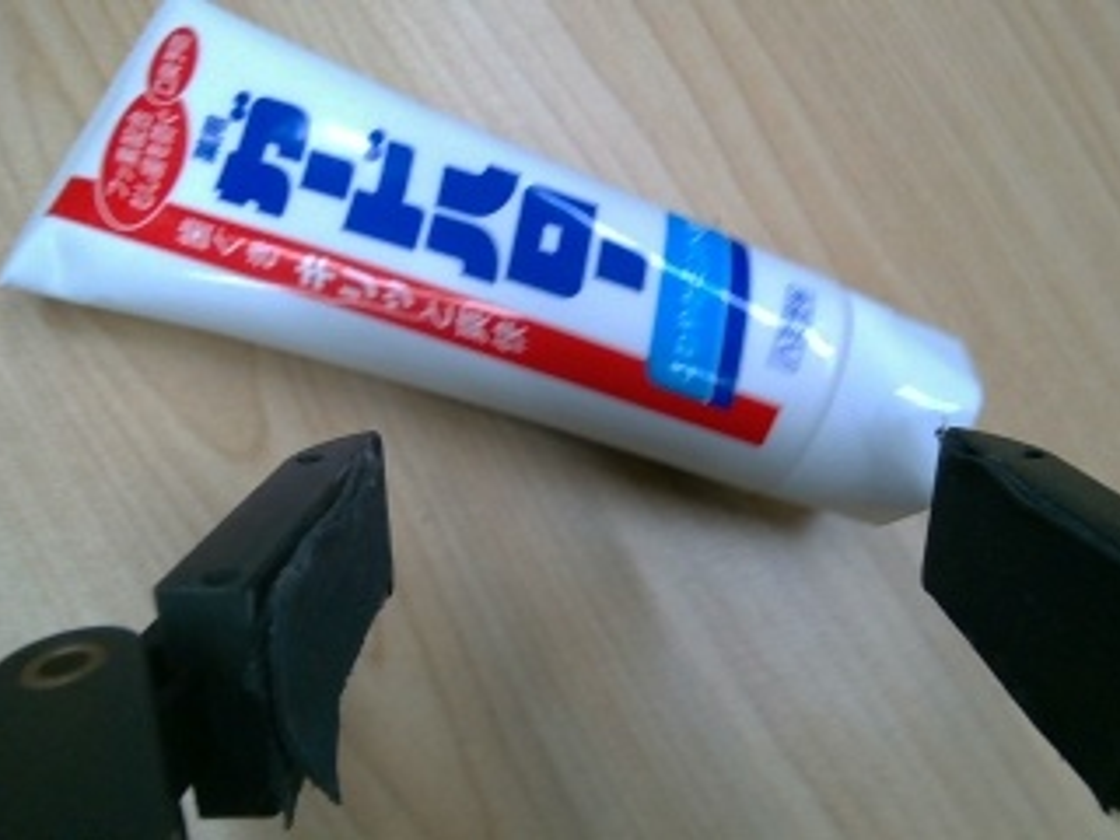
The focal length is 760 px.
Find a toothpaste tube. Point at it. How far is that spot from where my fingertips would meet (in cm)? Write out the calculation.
Where the fingertips would meet: pixel (653, 478), depth ≈ 11.2 cm
Toothpaste tube: pixel (278, 211), depth ≈ 11.3 cm
Ahead = object depth − fingertip depth = 11.3 − 11.2 = 0.1 cm
Right of the fingertips ≈ -5.6 cm
Down from the fingertips ≈ -4.0 cm
Distance = √(ahead² + right² + down²) = √(0.1² + (-5.6)² + (-4.0)²) = 6.9 cm
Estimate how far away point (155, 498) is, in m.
0.12
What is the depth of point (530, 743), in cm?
13.1
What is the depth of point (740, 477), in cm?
12.6
